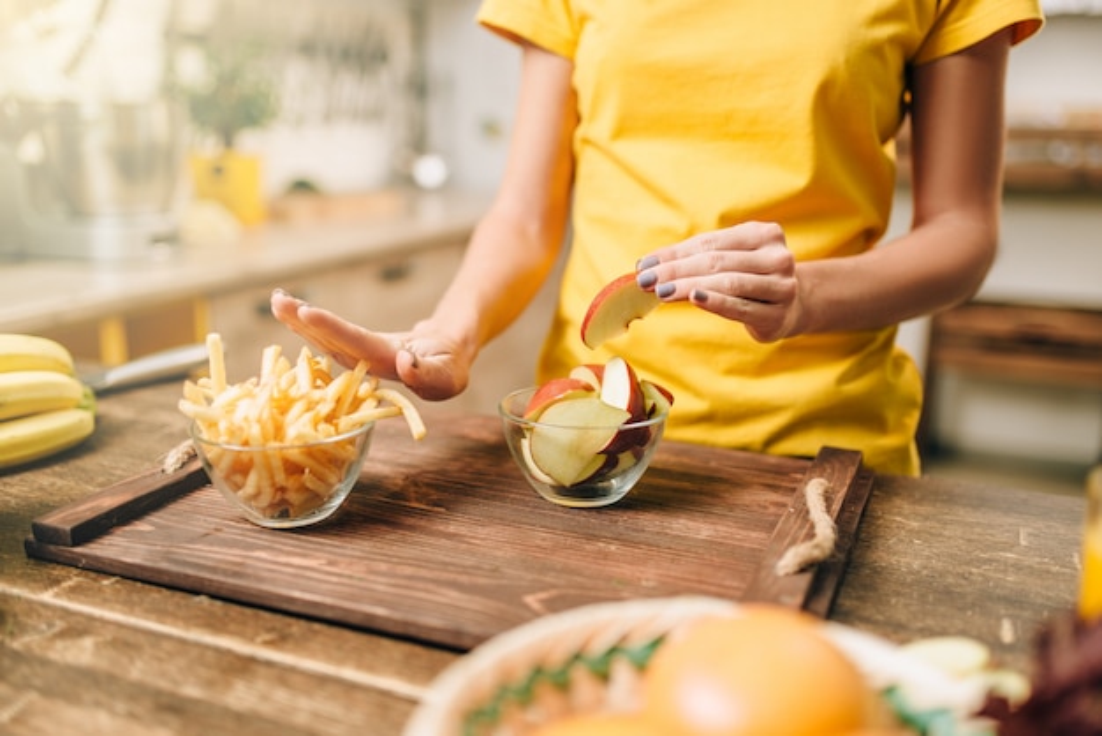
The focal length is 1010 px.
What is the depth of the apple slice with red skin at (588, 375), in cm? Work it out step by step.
Opposite edges: (569, 375), (602, 375)
Actual size: about 3.1 cm
Size in the image = 602 - 569 = 33 px
Distance = focal length * actual size / size in the image = 1010 * 3.1 / 33 = 94.9 cm
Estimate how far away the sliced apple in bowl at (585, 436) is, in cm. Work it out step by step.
Opposite edges: (596, 398), (549, 480)
Actual size: about 8.1 cm
Size in the image = sqrt((596 - 549)^2 + (480 - 398)^2) = 95 px
Distance = focal length * actual size / size in the image = 1010 * 8.1 / 95 = 86.1 cm
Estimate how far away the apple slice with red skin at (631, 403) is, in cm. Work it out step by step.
Opposite edges: (605, 364), (636, 438)
Actual size: about 7.1 cm
Size in the image = sqrt((636 - 605)^2 + (438 - 364)^2) = 80 px
Distance = focal length * actual size / size in the image = 1010 * 7.1 / 80 = 89.6 cm
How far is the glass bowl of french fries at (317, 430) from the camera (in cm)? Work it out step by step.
Opposite edges: (193, 430), (427, 430)
Actual size: about 19.1 cm
Size in the image = 427 - 193 = 234 px
Distance = focal length * actual size / size in the image = 1010 * 19.1 / 234 = 82.4 cm
